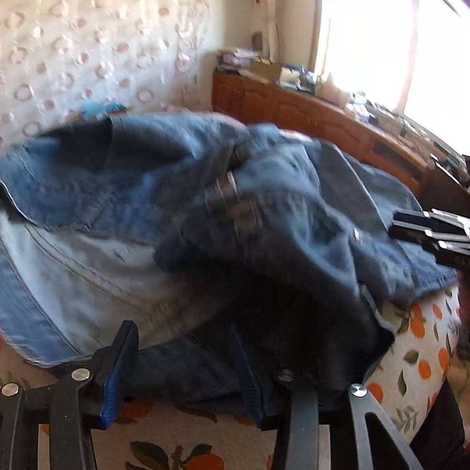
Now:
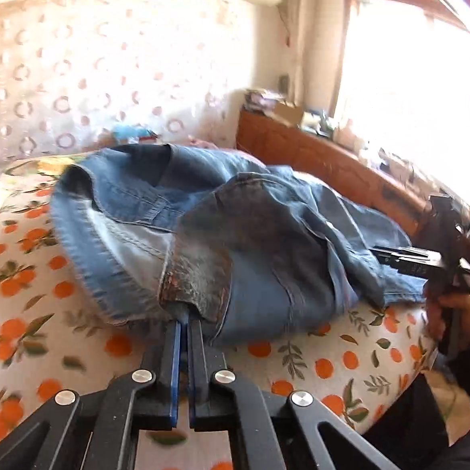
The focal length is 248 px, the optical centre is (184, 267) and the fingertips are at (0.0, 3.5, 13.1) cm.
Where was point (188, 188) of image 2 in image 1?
[142, 166]
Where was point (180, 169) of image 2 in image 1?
[128, 145]
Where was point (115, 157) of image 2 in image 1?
[40, 147]
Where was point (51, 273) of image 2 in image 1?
out of view
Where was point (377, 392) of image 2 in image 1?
[403, 429]
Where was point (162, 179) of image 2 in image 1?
[107, 160]
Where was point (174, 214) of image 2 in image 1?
[121, 209]
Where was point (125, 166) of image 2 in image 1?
[56, 154]
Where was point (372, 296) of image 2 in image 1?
[398, 297]
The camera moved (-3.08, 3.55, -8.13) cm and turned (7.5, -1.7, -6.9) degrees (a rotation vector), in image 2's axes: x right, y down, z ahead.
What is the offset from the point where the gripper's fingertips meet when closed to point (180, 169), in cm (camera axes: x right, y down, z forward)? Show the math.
In image 1: (128, 145)
Lens distortion: too large to triangulate
Estimated depth ≈ 32.5 cm
Right of the camera ≈ -0.5 cm
Down from the camera ≈ -13.6 cm
From the fingertips = (right, down, depth) - fingertips = (-0.5, -13.6, 32.5) - (0.0, 3.5, 13.1) = (-0.5, -17.1, 19.4) cm
Between the fingers? no
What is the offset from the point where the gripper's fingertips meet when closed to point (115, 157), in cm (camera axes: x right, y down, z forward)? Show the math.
In image 1: (40, 147)
Lens distortion: too large to triangulate
Estimated depth ≈ 28.8 cm
Right of the camera ≈ -8.8 cm
Down from the camera ≈ -14.2 cm
From the fingertips = (right, down, depth) - fingertips = (-8.8, -14.2, 28.8) - (0.0, 3.5, 13.1) = (-8.8, -17.7, 15.7) cm
Between the fingers? no
